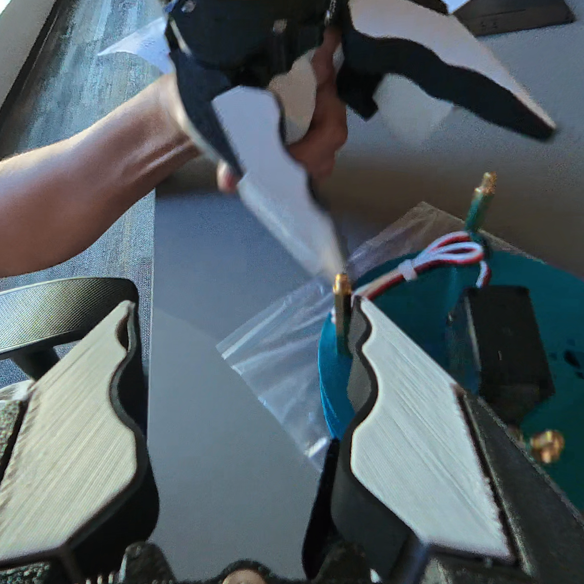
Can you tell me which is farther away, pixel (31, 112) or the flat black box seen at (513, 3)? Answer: Pixel (31, 112) is further.
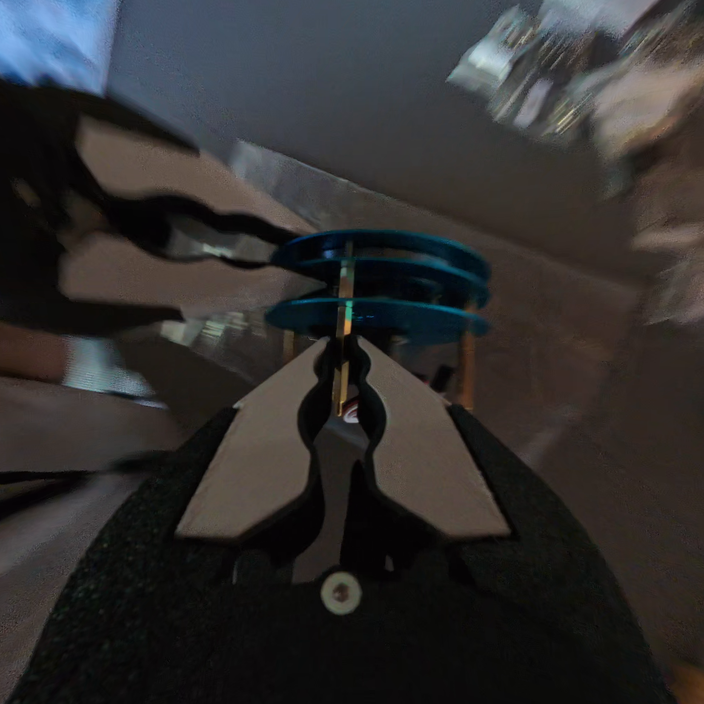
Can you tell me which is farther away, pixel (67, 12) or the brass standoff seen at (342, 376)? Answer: Pixel (67, 12) is further.
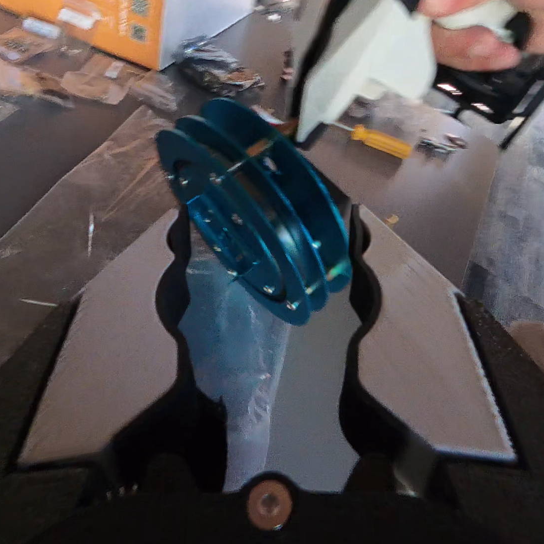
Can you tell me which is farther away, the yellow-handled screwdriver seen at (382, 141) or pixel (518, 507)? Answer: The yellow-handled screwdriver seen at (382, 141) is further.
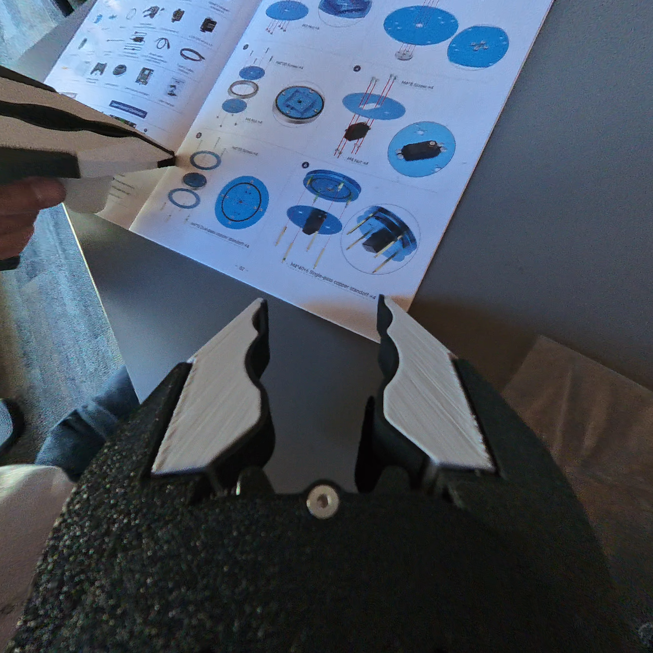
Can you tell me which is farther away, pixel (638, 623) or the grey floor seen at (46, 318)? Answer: The grey floor seen at (46, 318) is further.
